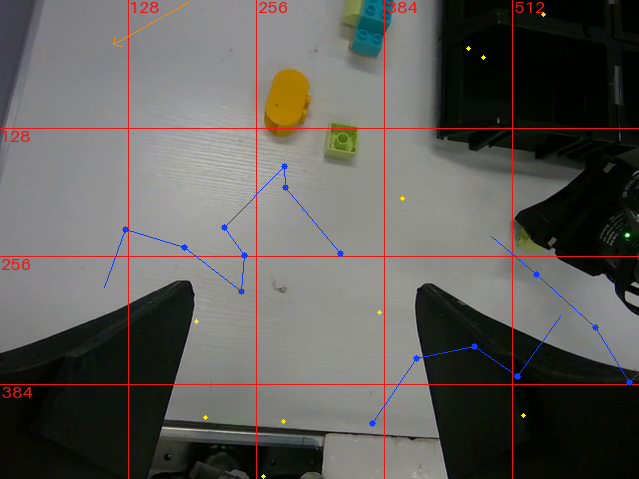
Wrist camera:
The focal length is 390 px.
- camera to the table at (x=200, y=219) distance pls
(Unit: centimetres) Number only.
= 40.1
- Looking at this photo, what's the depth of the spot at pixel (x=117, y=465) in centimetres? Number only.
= 9.5
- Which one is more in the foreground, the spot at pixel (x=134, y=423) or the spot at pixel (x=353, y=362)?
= spot at pixel (x=134, y=423)
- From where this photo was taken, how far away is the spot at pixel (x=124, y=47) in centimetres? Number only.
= 40.7
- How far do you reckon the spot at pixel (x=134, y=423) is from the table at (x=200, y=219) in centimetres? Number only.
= 31.5
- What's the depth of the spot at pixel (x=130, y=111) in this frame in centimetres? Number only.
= 40.1
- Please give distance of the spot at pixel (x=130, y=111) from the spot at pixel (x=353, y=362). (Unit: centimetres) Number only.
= 35.0
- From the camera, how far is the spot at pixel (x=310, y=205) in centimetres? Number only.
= 42.1
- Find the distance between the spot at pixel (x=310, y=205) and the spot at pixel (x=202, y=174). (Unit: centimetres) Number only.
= 11.8
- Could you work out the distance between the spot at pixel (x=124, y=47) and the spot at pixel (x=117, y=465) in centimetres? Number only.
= 43.6
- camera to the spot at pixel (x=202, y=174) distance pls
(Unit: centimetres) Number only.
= 40.6
